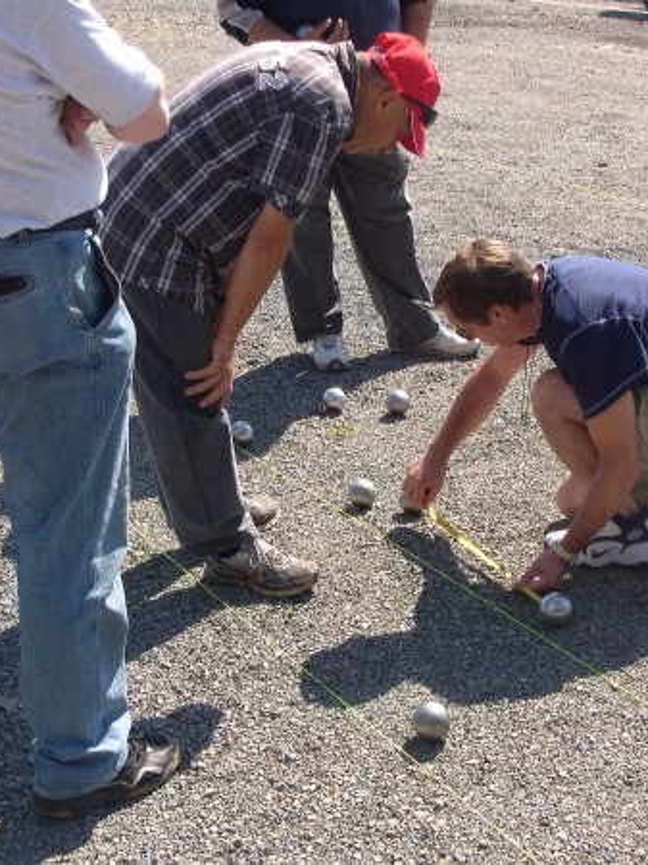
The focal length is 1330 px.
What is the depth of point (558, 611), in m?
3.814
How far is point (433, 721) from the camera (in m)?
3.312
